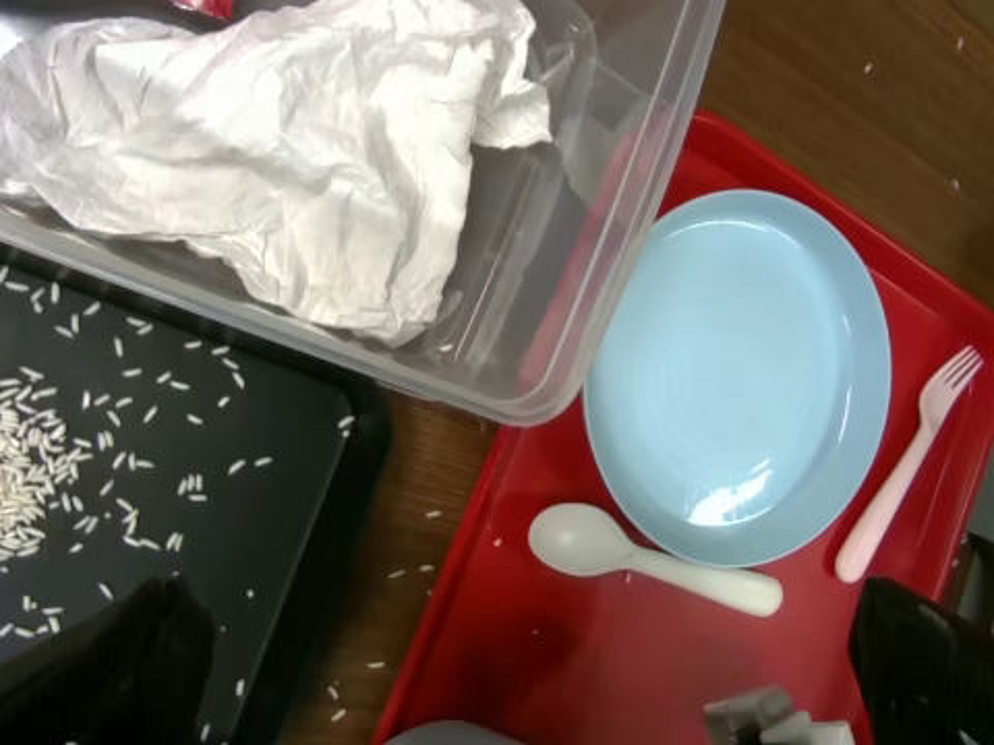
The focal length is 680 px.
**State the distance between the gripper fingertips and the bowl @ (740, 373). Use cm. Leave out the unit.**
27.7

**Along the gripper's forward direction, how far do the fingertips have left to the white spoon @ (582, 547)? Use cm. Leave out the unit.**
17.3

**need to line the fingers up with the white spoon @ (582, 547), which way, left or right?**
right

